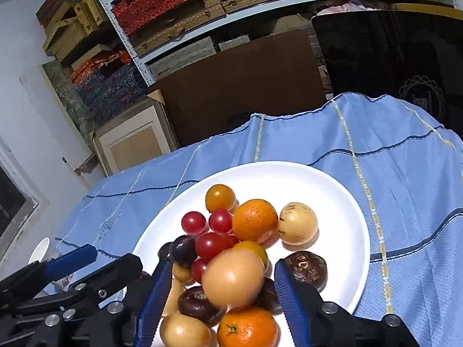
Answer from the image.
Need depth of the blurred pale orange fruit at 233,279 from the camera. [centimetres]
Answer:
14.1
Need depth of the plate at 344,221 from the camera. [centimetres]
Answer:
19.2
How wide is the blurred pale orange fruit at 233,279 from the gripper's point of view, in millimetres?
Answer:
44
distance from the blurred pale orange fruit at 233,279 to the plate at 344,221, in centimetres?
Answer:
12.3
